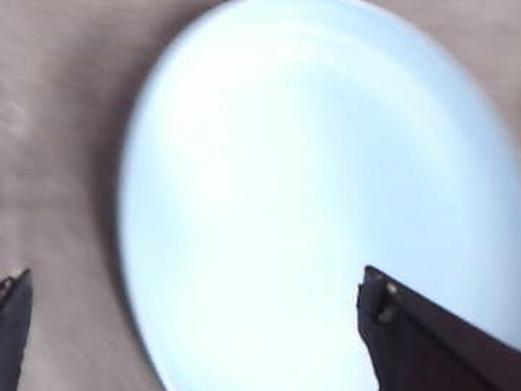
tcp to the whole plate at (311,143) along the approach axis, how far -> About 15.3 centimetres
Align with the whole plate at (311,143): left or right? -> Right
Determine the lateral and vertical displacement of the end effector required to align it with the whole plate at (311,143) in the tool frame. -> 5.0 centimetres right, 2.2 centimetres down
